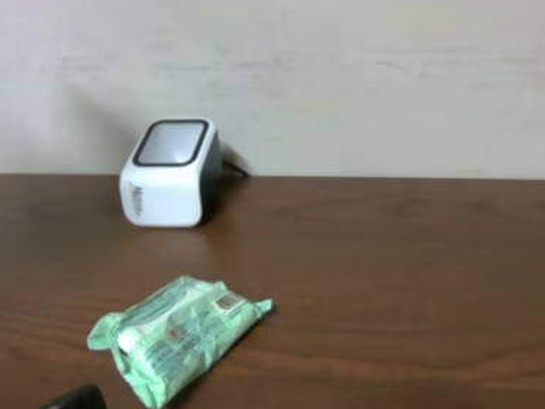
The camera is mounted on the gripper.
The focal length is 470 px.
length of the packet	9.6cm.
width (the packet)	6.4cm.
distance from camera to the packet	30.5cm.
